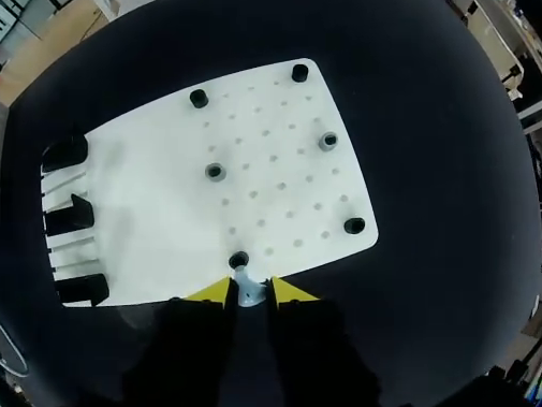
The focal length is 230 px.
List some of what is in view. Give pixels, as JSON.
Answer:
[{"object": "small pale earbud", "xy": [247, 293]}]

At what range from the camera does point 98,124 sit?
0.16 m

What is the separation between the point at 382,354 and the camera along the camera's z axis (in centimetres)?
15.0

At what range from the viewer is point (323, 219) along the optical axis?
151 millimetres

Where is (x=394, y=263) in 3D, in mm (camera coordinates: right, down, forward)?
(98, 48, 156)

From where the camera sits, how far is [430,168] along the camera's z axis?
163 millimetres

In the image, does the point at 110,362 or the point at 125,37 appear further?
the point at 125,37

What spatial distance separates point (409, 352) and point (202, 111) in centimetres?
28.1

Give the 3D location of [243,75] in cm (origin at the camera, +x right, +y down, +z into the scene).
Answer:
(-2.1, -10.1, 15.9)

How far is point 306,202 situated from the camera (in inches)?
5.96

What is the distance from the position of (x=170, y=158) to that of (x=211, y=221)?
0.06 meters

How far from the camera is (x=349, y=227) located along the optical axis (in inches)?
5.67

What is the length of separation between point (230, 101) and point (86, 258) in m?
0.18

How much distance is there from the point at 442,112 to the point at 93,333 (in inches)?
16.25

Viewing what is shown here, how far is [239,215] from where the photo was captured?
15.0 centimetres

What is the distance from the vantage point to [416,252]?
157 millimetres

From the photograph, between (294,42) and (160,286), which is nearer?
(160,286)
